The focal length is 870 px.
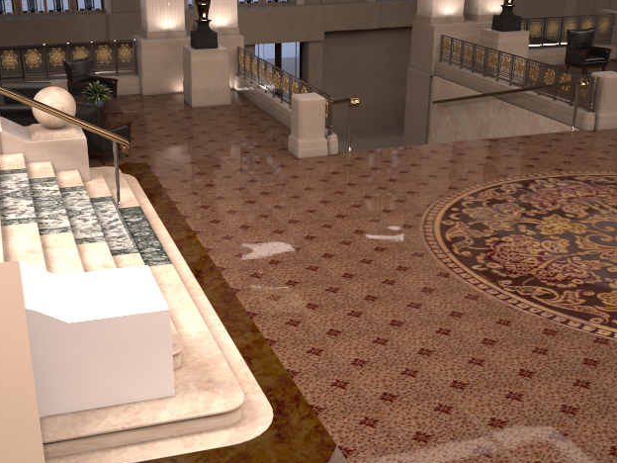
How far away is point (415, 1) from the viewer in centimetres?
2480

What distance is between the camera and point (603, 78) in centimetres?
1364

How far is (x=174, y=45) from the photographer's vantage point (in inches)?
637

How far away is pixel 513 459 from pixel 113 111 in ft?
29.9

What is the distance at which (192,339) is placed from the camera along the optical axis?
6753mm

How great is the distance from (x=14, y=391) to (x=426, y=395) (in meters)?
3.08

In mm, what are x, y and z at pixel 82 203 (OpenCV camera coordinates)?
(-2338, -292, 8928)

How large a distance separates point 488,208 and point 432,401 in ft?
14.7

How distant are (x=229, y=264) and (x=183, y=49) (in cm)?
793

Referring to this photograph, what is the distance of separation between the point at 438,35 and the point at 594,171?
704 centimetres

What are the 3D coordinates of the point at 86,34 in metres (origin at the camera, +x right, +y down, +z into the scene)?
(-5.60, -4.96, 22.03)

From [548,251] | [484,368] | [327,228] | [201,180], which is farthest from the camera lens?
[201,180]

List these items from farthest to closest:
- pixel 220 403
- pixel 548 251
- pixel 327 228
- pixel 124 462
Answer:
pixel 327 228 → pixel 548 251 → pixel 220 403 → pixel 124 462

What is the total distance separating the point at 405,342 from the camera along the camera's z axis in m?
7.09

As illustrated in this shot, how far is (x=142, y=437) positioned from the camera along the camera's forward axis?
18.6 ft

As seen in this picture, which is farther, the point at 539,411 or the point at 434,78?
the point at 434,78

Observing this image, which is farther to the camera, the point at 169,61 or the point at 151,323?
the point at 169,61

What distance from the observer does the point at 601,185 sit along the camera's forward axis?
11180 mm

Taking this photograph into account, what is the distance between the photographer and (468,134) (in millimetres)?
17055

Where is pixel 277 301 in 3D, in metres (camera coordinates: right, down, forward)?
(-0.28, 0.63, 7.81)

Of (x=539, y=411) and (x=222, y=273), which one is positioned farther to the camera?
(x=222, y=273)

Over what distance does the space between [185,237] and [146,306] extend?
354cm

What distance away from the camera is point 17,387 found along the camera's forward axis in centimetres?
446
